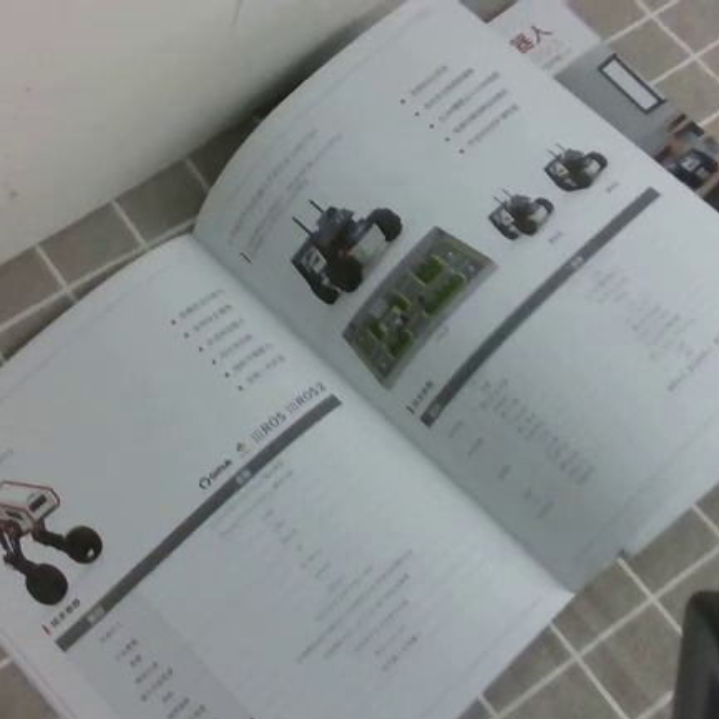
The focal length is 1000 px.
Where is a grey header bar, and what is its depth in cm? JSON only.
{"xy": [650, 195], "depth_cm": 54.8}
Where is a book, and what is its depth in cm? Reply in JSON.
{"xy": [274, 498], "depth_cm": 51.5}
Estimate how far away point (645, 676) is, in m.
0.485
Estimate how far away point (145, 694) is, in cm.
48.4
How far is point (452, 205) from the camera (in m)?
0.541
